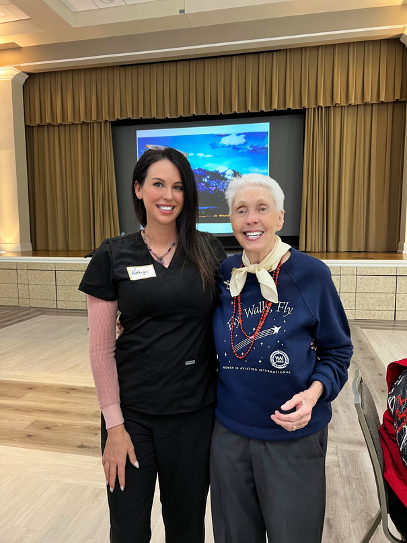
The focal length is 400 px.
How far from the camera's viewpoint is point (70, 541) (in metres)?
1.71

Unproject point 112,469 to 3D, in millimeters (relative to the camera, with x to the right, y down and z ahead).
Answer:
(-271, 587, 1183)

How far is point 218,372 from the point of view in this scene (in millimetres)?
1244

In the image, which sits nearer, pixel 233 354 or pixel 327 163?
pixel 233 354

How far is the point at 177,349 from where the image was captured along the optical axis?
3.91ft

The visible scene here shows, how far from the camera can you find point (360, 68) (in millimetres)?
6250

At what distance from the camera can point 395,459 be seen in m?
1.19

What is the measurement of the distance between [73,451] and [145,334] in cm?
157

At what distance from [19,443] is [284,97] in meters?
6.16

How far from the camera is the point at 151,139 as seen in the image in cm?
745

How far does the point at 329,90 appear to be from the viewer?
6406 mm

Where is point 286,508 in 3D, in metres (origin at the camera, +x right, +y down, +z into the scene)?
(0.22, 0.63, 1.07)

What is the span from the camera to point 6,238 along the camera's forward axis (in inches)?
301

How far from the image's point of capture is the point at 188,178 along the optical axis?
50.2 inches

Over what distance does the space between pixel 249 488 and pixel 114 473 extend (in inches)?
15.7

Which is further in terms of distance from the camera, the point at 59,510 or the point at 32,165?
the point at 32,165

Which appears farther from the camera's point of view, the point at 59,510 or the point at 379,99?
the point at 379,99

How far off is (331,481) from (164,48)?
6.54m

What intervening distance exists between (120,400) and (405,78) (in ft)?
22.6

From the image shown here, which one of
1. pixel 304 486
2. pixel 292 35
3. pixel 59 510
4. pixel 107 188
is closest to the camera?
pixel 304 486

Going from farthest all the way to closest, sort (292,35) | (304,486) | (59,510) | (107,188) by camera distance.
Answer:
1. (107,188)
2. (292,35)
3. (59,510)
4. (304,486)

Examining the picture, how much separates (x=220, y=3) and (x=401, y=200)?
405 cm

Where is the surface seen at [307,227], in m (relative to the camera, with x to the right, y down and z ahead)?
(1.77, -0.76, 6.83)
